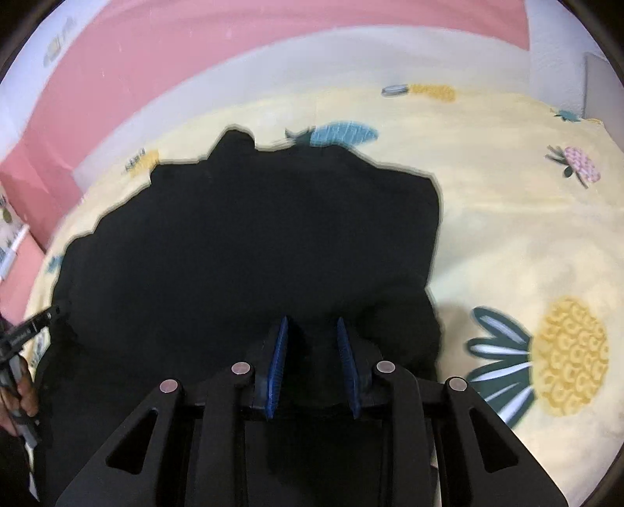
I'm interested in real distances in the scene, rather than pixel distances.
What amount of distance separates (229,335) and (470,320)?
155 millimetres

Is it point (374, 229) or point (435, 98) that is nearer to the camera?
point (374, 229)

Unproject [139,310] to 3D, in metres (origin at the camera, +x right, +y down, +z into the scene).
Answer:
(-0.135, 0.044, 0.149)

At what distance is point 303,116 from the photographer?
37.9 cm

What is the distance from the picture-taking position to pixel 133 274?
17.1 cm

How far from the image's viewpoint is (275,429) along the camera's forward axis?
0.325ft

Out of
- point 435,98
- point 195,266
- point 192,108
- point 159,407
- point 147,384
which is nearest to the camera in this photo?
point 159,407

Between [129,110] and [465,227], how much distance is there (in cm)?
81.8

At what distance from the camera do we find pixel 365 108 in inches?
13.94

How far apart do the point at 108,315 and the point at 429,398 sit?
23.0 centimetres

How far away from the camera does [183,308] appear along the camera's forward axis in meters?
0.150

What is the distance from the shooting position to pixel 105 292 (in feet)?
0.527

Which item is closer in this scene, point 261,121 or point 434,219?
point 434,219

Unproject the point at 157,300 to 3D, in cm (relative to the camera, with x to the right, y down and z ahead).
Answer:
(-11.9, 3.5, 15.5)

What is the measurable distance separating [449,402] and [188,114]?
0.700 meters

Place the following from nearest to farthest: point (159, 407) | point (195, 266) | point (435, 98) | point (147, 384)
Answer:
1. point (159, 407)
2. point (147, 384)
3. point (195, 266)
4. point (435, 98)

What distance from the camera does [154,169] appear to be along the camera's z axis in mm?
302

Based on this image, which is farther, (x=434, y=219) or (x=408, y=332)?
(x=434, y=219)

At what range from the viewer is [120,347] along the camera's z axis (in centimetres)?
13.3

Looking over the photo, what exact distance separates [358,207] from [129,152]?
31.23 inches

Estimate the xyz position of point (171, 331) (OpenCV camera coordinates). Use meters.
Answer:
(-0.098, 0.054, 0.141)

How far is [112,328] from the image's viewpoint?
0.140 m

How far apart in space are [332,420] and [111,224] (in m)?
0.363
